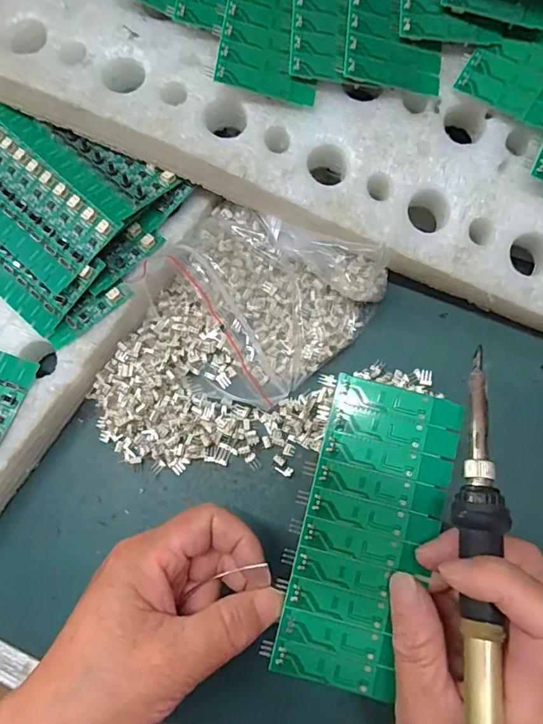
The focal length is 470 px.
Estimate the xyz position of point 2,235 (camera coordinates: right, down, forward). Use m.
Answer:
(-0.179, -0.084, 0.313)

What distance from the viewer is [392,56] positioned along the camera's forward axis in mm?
291

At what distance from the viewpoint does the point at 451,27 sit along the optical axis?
29.0 centimetres

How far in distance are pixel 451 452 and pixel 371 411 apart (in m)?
0.043

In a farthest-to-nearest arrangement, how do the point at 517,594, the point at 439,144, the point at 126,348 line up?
the point at 126,348 → the point at 439,144 → the point at 517,594

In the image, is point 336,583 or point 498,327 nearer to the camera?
point 336,583

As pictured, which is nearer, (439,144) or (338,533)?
(338,533)

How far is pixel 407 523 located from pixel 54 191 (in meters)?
0.293

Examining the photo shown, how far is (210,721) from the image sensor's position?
0.900ft

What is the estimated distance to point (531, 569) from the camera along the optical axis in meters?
0.197

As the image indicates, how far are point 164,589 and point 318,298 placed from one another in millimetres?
209

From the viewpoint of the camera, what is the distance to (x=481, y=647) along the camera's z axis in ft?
0.594

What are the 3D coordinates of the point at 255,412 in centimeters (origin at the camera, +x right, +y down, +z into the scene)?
(-1.1, 3.4, 32.0)

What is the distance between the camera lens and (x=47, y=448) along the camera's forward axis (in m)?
0.321

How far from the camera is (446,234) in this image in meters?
0.295

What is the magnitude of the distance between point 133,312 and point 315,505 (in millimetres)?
187

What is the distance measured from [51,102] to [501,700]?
1.279 feet

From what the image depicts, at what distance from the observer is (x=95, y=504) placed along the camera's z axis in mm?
312

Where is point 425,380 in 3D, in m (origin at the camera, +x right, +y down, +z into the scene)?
(0.104, 0.013, 0.318)

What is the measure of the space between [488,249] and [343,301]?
0.315ft

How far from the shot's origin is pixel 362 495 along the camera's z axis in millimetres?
224

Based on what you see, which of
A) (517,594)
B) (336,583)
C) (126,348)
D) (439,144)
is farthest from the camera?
(126,348)
